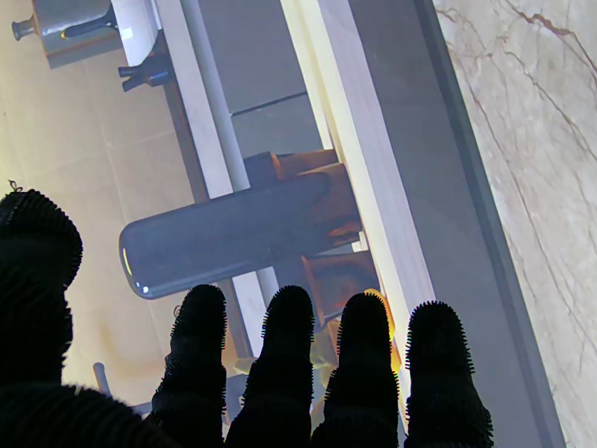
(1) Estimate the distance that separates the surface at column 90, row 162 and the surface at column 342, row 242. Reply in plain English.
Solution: It's about 28.5 cm.
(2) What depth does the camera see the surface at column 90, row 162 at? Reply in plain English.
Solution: Approximately 39.8 cm.
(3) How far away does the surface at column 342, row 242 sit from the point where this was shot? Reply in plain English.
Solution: About 40.7 cm.
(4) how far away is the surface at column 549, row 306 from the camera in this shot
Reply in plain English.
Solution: I'd estimate 37.2 cm.
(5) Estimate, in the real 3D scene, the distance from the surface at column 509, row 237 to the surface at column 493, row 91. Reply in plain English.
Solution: ~14.7 cm
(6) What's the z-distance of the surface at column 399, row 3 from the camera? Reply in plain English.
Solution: 43.4 cm from the camera.
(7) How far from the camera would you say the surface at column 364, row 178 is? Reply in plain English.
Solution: Its depth is about 41.4 cm.
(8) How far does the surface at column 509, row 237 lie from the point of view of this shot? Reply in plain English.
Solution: The camera is 41.2 cm from the surface at column 509, row 237.
